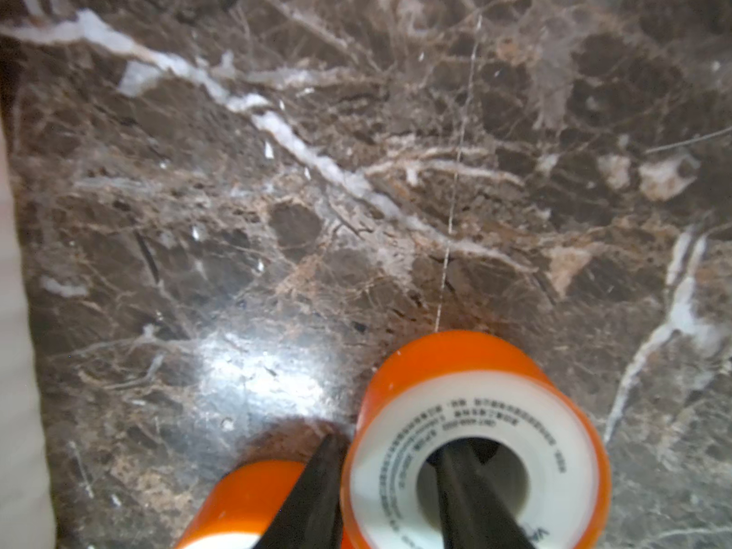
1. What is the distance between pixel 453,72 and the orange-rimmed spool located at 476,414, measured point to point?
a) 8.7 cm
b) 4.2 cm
a
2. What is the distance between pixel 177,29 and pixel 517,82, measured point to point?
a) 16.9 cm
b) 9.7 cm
b
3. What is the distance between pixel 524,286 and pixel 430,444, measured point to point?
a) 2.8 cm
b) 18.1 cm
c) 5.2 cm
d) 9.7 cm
c
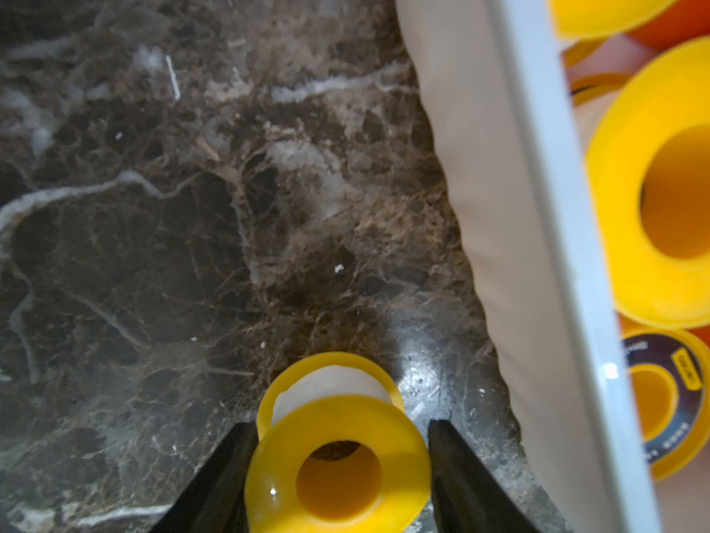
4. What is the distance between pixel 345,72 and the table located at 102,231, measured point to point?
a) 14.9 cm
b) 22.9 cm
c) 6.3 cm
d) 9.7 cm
d
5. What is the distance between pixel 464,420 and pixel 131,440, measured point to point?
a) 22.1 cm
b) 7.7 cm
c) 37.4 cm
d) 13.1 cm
d
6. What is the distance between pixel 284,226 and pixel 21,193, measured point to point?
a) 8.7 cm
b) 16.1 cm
a
